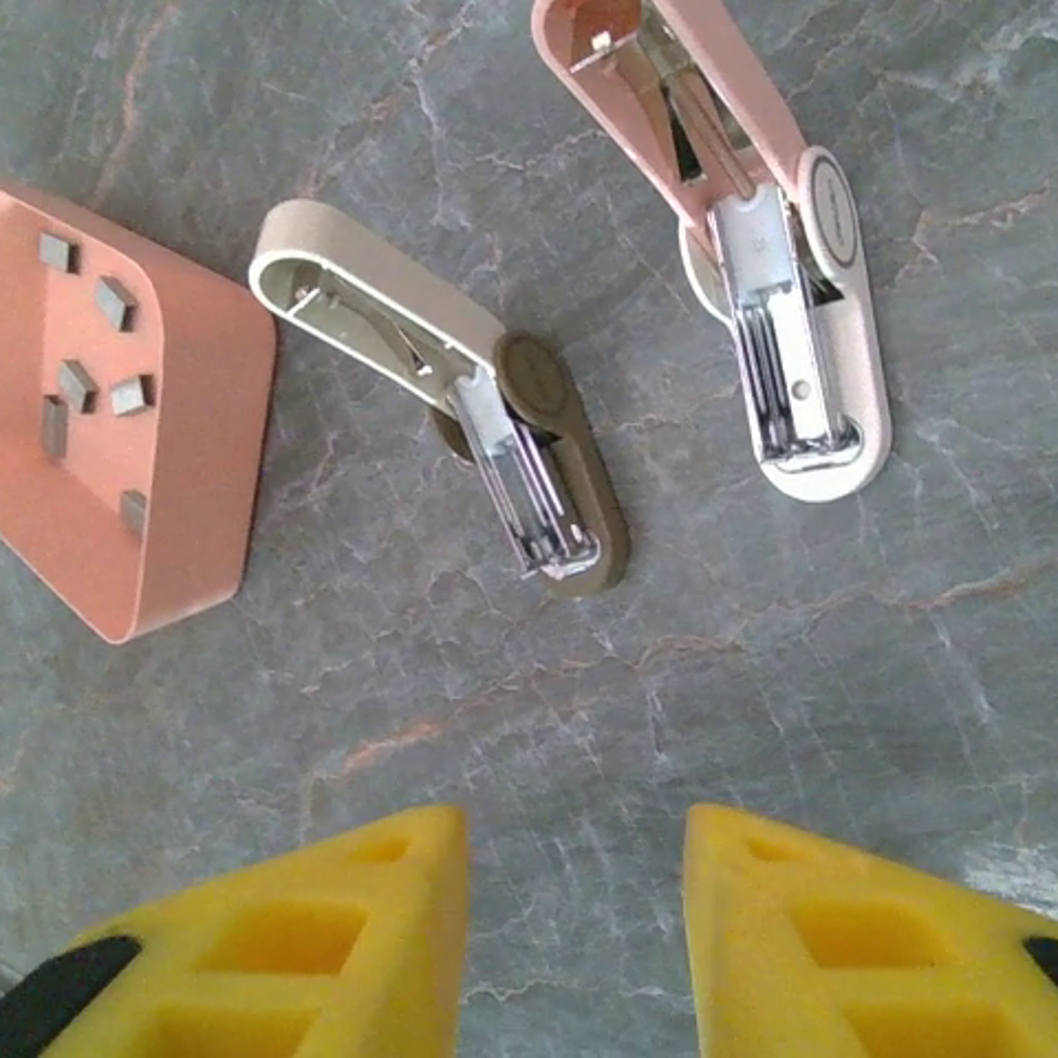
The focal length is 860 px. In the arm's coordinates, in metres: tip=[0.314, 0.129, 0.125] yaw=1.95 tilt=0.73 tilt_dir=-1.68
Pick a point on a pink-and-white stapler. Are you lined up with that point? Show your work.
Pink-and-white stapler: at (774, 287)
Where the gripper would land if lowered vertically: (902, 636)
Offset right in the picture ≈ -0.022 m
Offset up in the picture ≈ 0.070 m
Picture right, in the arm's axes = (cos(yaw), sin(yaw)) = (cos(1.95), sin(1.95)) = (-0.370, 0.929)
Picture up, in the arm's axes = (-sin(yaw), cos(yaw)) = (-0.929, -0.370)
Move = offset right × picture right + offset up × picture up = -0.022 × (-0.370, 0.929) + 0.070 × (-0.929, -0.370) = (-0.057, -0.046) m
New position = tip + move = (0.314, 0.129) + (-0.057, -0.046) = (0.257, 0.083) m
Distance to move = √((-0.057)² + (-0.046)²) = 0.073 m
Lined up (within 0.02 m)? 0.073 ≥ 0.02, so no
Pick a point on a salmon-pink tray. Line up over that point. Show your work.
Salmon-pink tray: at (192, 552)
Where the gripper would land if lowered vertically: (902, 636)
Offset right in the picture ≈ -0.224 m
Offset up in the picture ≈ -0.001 m
Picture right, in the arm's axes = (cos(yaw), sin(yaw)) = (cos(1.95), sin(1.95)) = (-0.370, 0.929)
Picture up, in the arm's axes = (-sin(yaw), cos(yaw)) = (-0.929, -0.370)
Move = offset right × picture right + offset up × picture up = -0.224 × (-0.370, 0.929) + (-0.001) × (-0.929, -0.370) = (0.084, -0.208) m
New position = tip + move = (0.314, 0.129) + (0.084, -0.208) = (0.398, -0.079) m
Distance to move = √(0.084² + (-0.208)²) = 0.224 m
Lined up before the move (within 0.02 m)? 0.224 ≥ 0.02, so no
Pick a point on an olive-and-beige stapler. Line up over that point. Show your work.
Olive-and-beige stapler: at (457, 395)
Where the gripper would land if lowered vertically: (902, 636)
Offset right in the picture ≈ -0.100 m
Offset up in the picture ≈ 0.049 m
Picture right, in the arm's axes = (cos(yaw), sin(yaw)) = (cos(1.95), sin(1.95)) = (-0.370, 0.929)
Picture up, in the arm's axes = (-sin(yaw), cos(yaw)) = (-0.929, -0.370)
Move = offset right × picture right + offset up × picture up = -0.100 × (-0.370, 0.929) + 0.049 × (-0.929, -0.370) = (-0.009, -0.111) m
New position = tip + move = (0.314, 0.129) + (-0.009, -0.111) = (0.305, 0.018) m
Distance to move = √((-0.009)² + (-0.111)²) = 0.111 m
Lined up before the move (within 0.02 m)? 0.111 ≥ 0.02, so no
